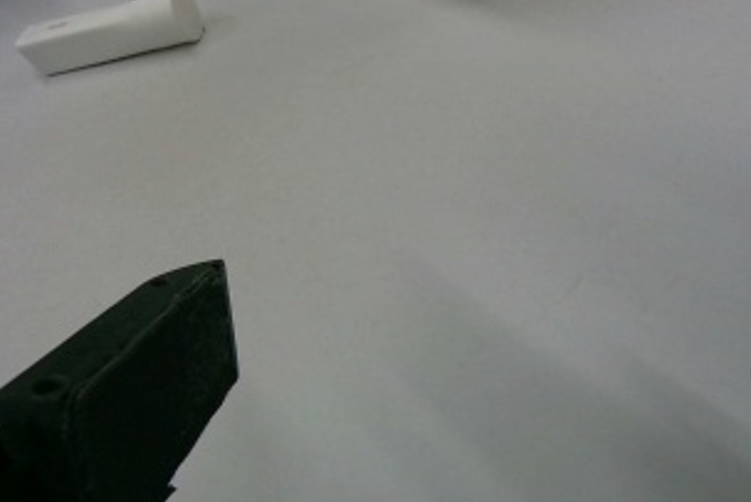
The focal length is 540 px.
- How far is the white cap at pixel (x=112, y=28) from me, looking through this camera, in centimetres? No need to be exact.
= 26
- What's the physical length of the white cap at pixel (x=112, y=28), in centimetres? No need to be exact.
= 9
